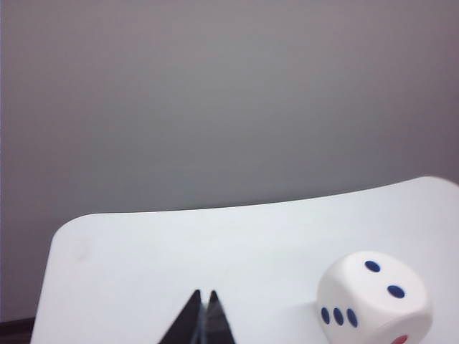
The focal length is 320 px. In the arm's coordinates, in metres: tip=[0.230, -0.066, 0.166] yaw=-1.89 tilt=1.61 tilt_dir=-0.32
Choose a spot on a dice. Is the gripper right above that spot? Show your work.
Dice: pixel (373, 299)
Where the gripper would land: below the image
Offset right in the image ≈ 0.136 m
Offset up in the image ≈ 0.140 m
Image right, in the arm's axes = (cos(yaw), sin(yaw)) = (cos(-1.89), sin(-1.89)) = (-0.314, -0.949)
Image up, in the arm's axes = (-sin(yaw), cos(yaw)) = (0.949, -0.314)
Move = offset right × image right + offset up × image up = 0.136 × (-0.314, -0.949) + 0.140 × (0.949, -0.314) = (0.090, -0.173) m
Target = tip + move = (0.230, -0.066) + (0.090, -0.173) = (0.320, -0.239) m
Length of the move = √(0.090² + (-0.173)²) = 0.195 m
Lined up (within 0.02 m)? 0.195 ≥ 0.02, so no
